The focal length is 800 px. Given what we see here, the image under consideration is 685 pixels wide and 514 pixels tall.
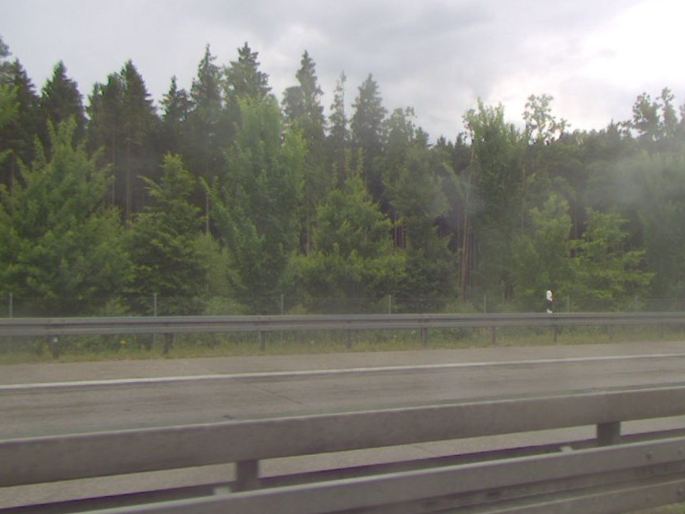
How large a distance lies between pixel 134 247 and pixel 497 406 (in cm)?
1619

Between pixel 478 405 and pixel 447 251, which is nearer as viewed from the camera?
pixel 478 405

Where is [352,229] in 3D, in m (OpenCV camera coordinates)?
(0.28, -0.69, 20.97)

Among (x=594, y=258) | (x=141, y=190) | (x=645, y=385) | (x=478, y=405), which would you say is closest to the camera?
(x=478, y=405)

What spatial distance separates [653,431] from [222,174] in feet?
52.8

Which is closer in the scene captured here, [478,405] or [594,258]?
[478,405]

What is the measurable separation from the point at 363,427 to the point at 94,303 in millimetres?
15583

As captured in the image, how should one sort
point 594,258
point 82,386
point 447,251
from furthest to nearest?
point 594,258, point 447,251, point 82,386

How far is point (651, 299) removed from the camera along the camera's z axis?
87.8 feet

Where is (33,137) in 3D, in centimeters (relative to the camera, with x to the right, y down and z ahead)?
(-672, -249, 1779)

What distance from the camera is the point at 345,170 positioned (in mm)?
21586

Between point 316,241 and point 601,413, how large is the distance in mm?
17440

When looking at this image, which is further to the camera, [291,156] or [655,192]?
[655,192]

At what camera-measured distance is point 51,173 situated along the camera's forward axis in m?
17.9

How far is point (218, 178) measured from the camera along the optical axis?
20.1 m

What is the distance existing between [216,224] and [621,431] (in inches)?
660

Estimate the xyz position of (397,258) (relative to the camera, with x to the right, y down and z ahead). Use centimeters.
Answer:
(154, 3, 2199)

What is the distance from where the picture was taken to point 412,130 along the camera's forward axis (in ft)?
224

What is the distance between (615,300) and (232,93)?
1436 cm

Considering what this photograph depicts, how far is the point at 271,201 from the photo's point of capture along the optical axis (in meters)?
19.9

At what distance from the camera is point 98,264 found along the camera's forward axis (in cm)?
1750

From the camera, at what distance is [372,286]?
21.2 metres

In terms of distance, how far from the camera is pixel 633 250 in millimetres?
25611
